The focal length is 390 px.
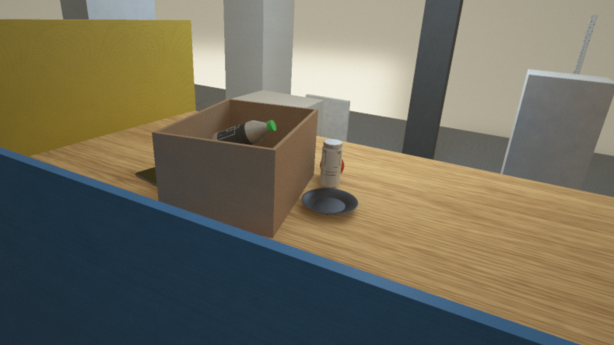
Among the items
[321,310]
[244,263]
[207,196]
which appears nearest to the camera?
[321,310]

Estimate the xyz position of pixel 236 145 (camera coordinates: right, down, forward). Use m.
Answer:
(-0.154, -0.059, 0.852)

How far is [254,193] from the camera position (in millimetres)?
886

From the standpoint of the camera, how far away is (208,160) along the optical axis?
2.903 feet

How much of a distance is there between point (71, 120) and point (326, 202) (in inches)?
38.46

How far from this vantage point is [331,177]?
3.825 feet

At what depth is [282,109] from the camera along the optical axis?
120.9 cm

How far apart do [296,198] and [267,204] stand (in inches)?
8.41

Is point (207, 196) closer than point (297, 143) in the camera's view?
Yes

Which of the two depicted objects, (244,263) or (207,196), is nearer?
(244,263)

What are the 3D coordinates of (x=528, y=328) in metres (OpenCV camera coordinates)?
(0.233, 0.165, 0.410)

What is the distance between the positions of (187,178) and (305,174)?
362mm

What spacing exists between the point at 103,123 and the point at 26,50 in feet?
1.179

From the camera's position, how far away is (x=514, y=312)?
2.391 feet

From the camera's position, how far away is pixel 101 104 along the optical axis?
4.843ft

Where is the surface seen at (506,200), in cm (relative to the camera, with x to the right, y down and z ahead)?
(60.7, 8.4, 117.8)

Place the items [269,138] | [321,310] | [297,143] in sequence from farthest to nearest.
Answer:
[269,138]
[297,143]
[321,310]

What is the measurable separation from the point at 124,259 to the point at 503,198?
1051mm

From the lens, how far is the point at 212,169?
0.891 m

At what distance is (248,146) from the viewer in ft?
2.773

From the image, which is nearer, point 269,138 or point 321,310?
point 321,310

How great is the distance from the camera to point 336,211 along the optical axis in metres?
1.045

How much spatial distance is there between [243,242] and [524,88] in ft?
6.939
